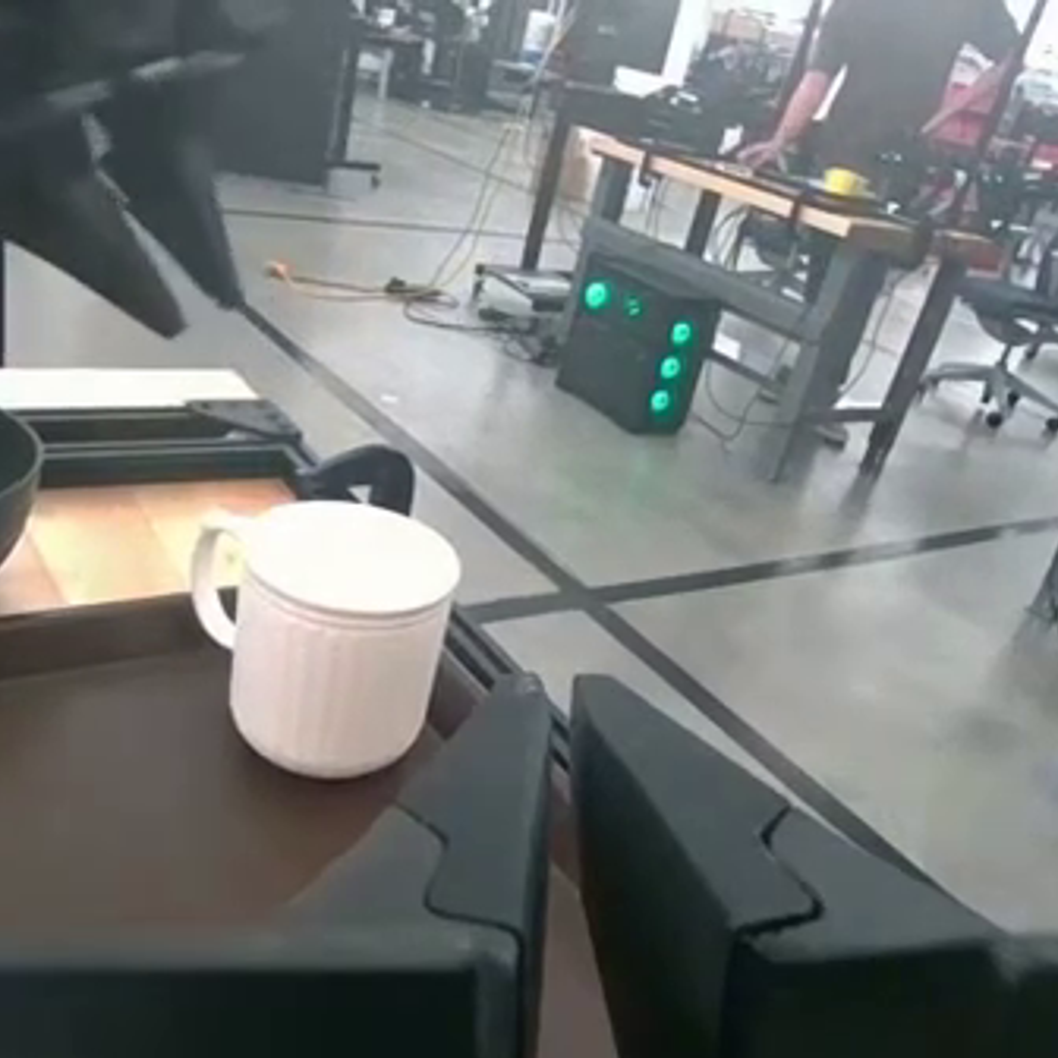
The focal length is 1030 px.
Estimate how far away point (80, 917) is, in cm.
33.8
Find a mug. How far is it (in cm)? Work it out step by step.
Pixel: (341, 640)
Edges: (327, 502), (327, 779)
Apparent size = 779 - 502 = 277 px
Physical size ≈ 11.4 cm
Depth = focal length × physical size / apparent size = 1030 × 11.4 / 277 = 42.4 cm
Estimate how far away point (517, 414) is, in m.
3.187
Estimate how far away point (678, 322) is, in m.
3.175
